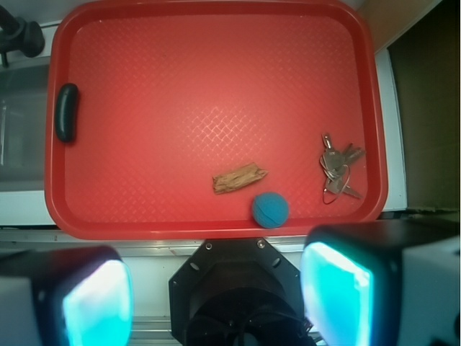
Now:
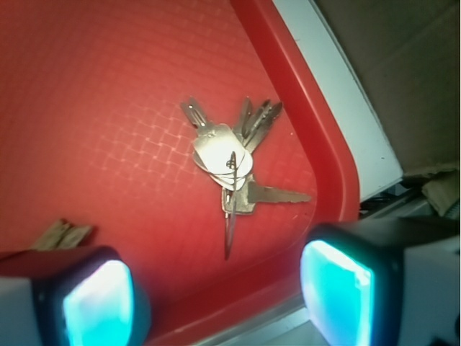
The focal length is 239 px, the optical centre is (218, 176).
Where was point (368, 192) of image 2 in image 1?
[387, 208]
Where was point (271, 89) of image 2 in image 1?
[363, 143]
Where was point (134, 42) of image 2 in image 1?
[310, 95]
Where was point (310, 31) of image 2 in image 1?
[391, 121]
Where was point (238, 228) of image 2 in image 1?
[327, 198]
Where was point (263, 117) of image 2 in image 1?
[355, 154]
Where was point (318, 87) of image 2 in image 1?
[385, 151]
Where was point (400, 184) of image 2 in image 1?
[404, 211]
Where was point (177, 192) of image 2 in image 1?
[306, 171]
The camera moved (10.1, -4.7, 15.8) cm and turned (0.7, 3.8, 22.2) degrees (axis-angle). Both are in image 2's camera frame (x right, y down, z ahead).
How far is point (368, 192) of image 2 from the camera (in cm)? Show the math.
Match in image 1: (387, 208)
Lens distortion: too large to triangulate
Depth: about 14.6 cm
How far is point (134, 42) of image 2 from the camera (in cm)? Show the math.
Match in image 1: (310, 95)
Lens distortion: too large to triangulate
Depth: about 14.1 cm
